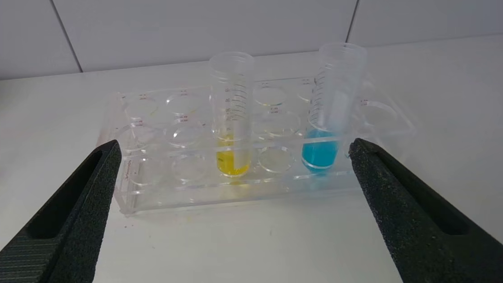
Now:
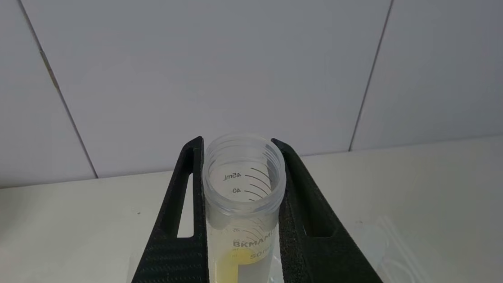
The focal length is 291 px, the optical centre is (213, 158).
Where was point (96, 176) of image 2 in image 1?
[81, 70]
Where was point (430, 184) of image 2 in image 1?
[422, 78]
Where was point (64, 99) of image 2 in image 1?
out of view
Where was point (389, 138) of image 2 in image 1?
[385, 38]
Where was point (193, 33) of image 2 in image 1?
out of view
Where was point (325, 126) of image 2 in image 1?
[318, 19]
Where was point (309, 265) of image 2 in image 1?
on the gripper
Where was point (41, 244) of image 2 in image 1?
[25, 125]
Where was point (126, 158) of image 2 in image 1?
[111, 50]
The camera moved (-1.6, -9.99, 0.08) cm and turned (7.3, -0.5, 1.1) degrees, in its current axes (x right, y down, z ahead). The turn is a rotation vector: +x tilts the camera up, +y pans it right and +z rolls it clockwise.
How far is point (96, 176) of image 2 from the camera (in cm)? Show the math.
Match in image 1: (81, 70)
Lens distortion: small
With the camera's turn undone = (81, 70) rotated by (-7.3, 0.5, -1.1) degrees = (87, 112)
Parallax in y = 112 - 176 = -64 px
Pixels from centre = 112 - 158 = -46 px
Depth = (focal length × move down - pixels from centre × move ahead) / parallax = (291 × (-9.99) - (-46) × 0.08) / (-64) = (-2907.09 - (-3.68)) / (-64) = -2903.41 / (-64) = 45.4 cm
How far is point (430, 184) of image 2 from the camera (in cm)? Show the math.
Match in image 1: (422, 78)
Lens distortion: small
With the camera's turn undone = (422, 78) rotated by (-7.3, 0.5, -1.1) degrees = (419, 112)
Parallax in y = 112 - 184 = -72 px
Pixels from centre = 112 - 158 = -46 px
Depth = (focal length × move down - pixels from centre × move ahead) / parallax = (291 × (-9.99) - (-46) × 0.08) / (-72) = (-2907.09 - (-3.68)) / (-72) = -2903.41 / (-72) = 40.3 cm
